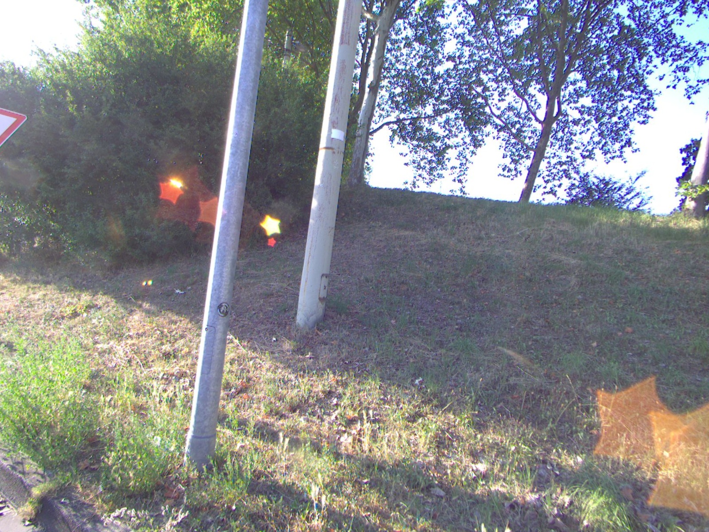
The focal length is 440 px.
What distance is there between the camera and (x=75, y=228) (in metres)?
8.78

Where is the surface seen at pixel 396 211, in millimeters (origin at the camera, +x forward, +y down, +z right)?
(12050, -1432, 1139)

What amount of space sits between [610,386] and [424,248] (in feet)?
16.7

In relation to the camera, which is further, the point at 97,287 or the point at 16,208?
the point at 16,208

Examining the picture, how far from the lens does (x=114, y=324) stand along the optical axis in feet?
20.0

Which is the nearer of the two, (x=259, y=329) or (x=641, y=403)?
(x=641, y=403)

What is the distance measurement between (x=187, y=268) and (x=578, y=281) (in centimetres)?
691

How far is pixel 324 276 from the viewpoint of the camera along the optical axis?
18.5 feet

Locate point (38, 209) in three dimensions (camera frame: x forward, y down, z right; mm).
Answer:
(9375, -1210, -6970)

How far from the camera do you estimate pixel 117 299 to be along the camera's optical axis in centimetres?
705

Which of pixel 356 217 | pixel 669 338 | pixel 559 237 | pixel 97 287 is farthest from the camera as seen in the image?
pixel 356 217

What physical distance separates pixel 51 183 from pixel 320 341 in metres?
7.14

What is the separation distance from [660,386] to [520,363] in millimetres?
1257

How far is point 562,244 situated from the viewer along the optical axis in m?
9.09

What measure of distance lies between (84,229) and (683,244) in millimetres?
11282

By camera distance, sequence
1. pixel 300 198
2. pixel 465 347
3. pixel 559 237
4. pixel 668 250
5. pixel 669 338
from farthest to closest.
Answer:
pixel 300 198 → pixel 559 237 → pixel 668 250 → pixel 669 338 → pixel 465 347

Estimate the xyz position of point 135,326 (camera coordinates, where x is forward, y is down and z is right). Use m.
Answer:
(5.97, 0.82, -3.07)

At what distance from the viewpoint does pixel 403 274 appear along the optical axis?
7659mm

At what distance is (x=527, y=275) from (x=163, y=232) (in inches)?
278

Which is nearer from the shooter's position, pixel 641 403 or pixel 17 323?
pixel 641 403

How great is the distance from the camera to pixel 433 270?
7963 mm

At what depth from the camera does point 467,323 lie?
19.5 feet

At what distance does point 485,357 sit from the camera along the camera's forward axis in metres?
4.93
